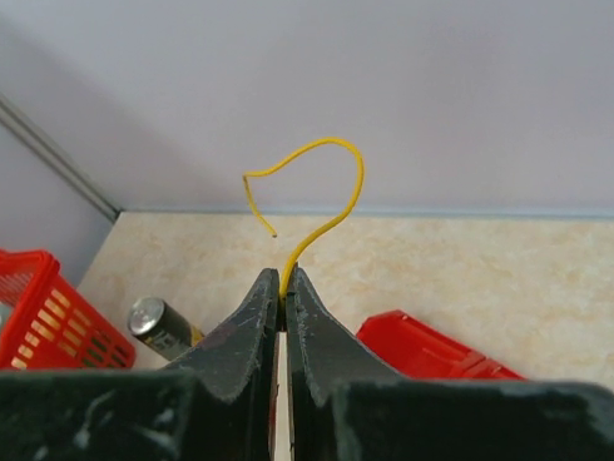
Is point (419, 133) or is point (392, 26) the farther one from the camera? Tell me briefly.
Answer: Point (419, 133), I'd say.
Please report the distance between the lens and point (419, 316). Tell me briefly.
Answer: Maybe 63.7 centimeters.
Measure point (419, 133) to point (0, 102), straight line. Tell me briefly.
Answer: About 69.8 centimeters, straight-line.
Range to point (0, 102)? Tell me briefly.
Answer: The camera is 81.1 centimeters from point (0, 102).
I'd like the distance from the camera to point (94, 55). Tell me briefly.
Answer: Somewhere near 66.5 centimeters.
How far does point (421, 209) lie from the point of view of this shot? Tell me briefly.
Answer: Roughly 72.9 centimeters from the viewpoint.
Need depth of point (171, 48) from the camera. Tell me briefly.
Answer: That's 61.2 centimeters.
